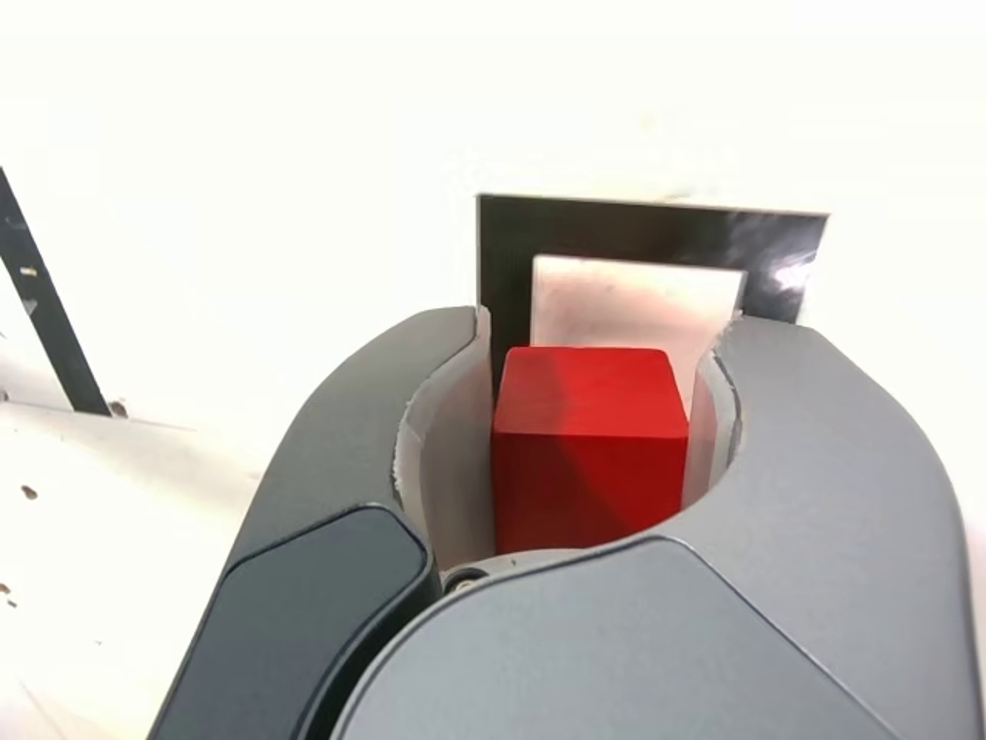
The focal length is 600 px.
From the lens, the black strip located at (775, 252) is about 16.9 centimeters away.
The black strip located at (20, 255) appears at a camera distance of 22.8 centimeters.
